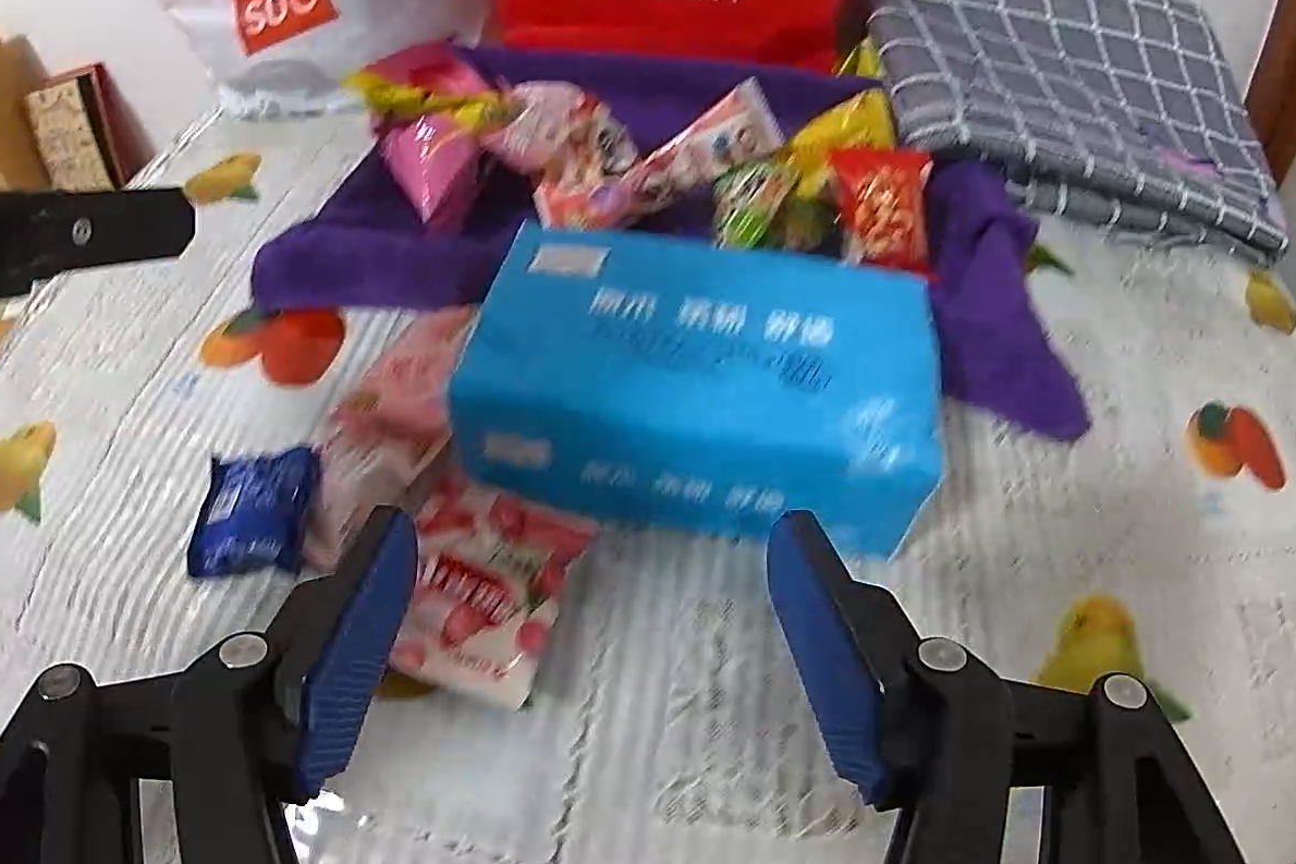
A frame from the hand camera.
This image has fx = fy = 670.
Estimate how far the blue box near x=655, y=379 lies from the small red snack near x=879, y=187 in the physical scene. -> 17.3 cm
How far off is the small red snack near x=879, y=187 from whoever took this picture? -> 29.3 cm
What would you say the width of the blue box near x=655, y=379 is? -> 9.7 cm
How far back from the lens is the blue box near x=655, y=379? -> 19.9 cm
